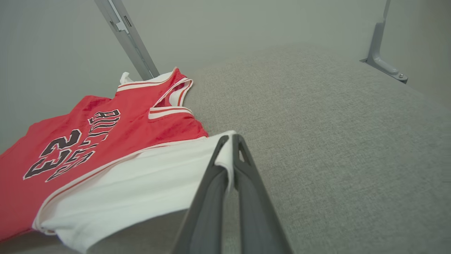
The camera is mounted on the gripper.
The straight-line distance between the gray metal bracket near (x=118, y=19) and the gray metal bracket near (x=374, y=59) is 1.101 m.
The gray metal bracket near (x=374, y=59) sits 0.803 m from the camera.
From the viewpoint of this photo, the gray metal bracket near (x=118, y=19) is 0.580 m away.
